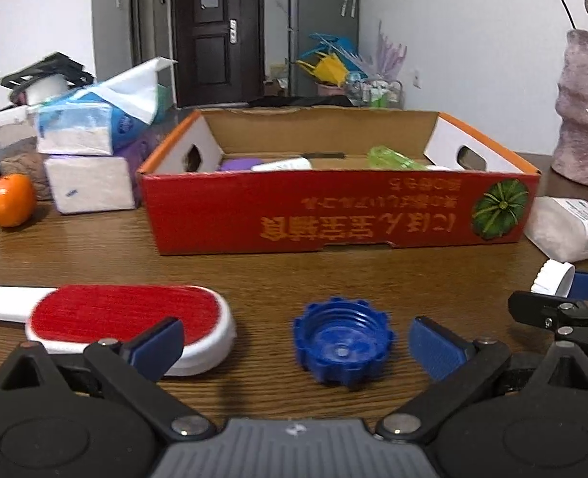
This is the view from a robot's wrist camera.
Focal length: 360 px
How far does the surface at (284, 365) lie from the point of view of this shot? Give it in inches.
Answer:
7.4
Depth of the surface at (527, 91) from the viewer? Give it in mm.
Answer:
851
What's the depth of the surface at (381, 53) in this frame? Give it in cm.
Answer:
207.1
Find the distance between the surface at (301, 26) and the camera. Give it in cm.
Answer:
248.4
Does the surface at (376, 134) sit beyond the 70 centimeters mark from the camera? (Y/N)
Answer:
N
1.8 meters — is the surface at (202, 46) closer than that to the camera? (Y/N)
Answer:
N
